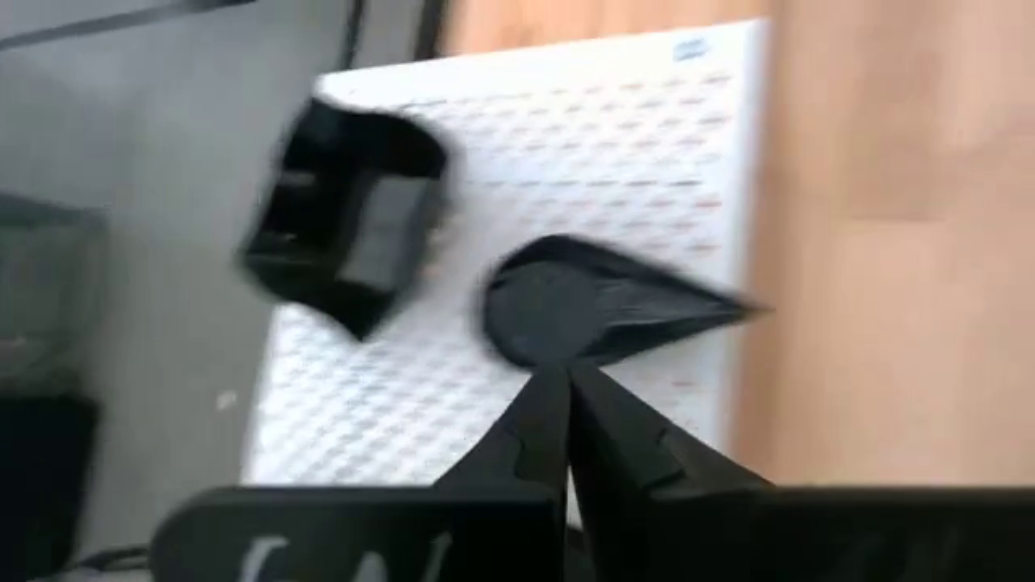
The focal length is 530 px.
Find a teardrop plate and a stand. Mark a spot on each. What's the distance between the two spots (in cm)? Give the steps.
Teardrop plate: pixel (599, 307), depth ~ 16.6 cm
Stand: pixel (384, 230), depth ~ 20.3 cm
Difference in the image plane ~ 8.3 cm
Depth difference = 20.3 - 16.6 = 3.7 cm
Distance = sqrt(difference in the image plane**2 + depth difference**2) = sqrt(8.3**2 + 3.7**2) = 9.1 cm
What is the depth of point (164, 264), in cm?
194.6
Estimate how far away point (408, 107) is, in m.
0.239
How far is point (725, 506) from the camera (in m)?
0.044
